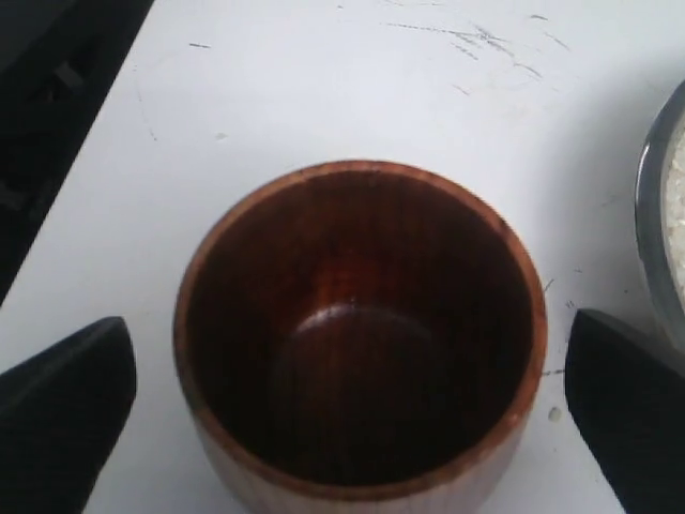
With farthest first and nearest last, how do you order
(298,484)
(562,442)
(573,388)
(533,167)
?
(533,167)
(562,442)
(573,388)
(298,484)

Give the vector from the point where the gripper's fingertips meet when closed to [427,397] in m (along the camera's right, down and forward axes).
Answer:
(0.021, 0.010, 0.020)

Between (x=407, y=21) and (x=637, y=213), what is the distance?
15.7 cm

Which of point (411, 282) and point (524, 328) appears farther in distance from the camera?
point (411, 282)

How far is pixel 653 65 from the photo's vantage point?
24.0 cm

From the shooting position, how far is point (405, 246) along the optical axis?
131 millimetres

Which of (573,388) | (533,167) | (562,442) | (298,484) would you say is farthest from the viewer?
(533,167)

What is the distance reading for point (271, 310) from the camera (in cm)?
13.6

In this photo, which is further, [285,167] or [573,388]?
[285,167]

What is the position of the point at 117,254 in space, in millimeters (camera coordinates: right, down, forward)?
(-83, 7, 196)

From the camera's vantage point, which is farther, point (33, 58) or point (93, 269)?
point (33, 58)

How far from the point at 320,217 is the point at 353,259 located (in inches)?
0.81

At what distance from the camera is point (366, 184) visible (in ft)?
0.38

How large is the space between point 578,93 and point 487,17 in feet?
0.21

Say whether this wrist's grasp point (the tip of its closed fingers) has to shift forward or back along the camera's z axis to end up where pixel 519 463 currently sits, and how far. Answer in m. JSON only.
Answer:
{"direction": "forward", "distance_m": 0.032}

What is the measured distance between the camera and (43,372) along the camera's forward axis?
9.0 cm

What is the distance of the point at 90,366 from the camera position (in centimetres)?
10.3

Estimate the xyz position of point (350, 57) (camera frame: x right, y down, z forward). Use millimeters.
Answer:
(4, -84, 252)

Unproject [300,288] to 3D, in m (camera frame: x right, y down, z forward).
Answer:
(-0.011, 0.015, 0.141)

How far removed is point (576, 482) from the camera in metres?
0.15

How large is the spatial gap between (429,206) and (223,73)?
168 millimetres

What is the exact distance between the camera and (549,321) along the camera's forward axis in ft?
0.57

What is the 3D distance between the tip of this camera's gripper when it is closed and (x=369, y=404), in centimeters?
2.5

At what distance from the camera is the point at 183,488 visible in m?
0.15

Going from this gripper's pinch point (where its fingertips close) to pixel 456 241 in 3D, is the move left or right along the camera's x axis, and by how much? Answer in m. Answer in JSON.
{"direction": "right", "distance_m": 0.024}

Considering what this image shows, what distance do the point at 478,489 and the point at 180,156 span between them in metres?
0.18

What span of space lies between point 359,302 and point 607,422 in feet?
0.23
